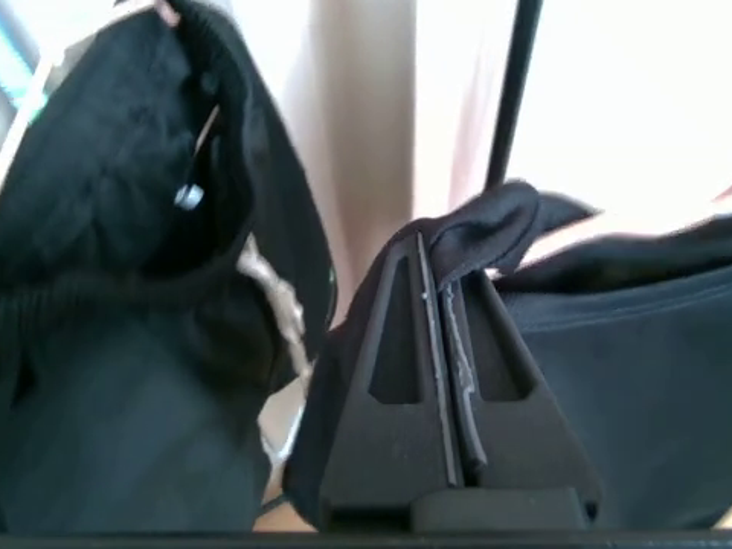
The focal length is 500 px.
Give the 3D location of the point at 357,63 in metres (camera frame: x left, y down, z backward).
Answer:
(0.010, -0.241, -0.565)

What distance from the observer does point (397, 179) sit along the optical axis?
74.0 centimetres

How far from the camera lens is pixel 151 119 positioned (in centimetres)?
33.3

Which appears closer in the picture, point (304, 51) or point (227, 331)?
point (227, 331)

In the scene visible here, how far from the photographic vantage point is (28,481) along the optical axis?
0.773 ft

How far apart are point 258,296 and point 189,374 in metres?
0.069

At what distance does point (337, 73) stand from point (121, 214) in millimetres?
359

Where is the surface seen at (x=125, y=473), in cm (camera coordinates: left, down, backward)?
(14.4, 11.9, -30.2)

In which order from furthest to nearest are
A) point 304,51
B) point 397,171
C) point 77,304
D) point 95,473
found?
1. point 397,171
2. point 304,51
3. point 95,473
4. point 77,304

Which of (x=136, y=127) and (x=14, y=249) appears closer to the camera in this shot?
(x=14, y=249)

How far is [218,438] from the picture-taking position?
0.407m

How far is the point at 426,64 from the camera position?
0.593m

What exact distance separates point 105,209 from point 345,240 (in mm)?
596

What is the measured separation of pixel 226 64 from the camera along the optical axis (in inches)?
13.35

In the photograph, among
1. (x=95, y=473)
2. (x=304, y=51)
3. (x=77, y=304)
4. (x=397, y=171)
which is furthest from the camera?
(x=397, y=171)

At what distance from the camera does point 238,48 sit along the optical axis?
34.9 centimetres

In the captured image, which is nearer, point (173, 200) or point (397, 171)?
point (173, 200)

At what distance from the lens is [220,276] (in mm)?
278

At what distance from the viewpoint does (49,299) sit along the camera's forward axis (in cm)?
20.0

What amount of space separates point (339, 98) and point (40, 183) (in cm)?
41.7

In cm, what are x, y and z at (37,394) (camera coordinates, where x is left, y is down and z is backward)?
(14.8, 5.4, -22.9)

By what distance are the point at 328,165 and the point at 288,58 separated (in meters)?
0.200

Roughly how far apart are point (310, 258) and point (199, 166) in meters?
0.252
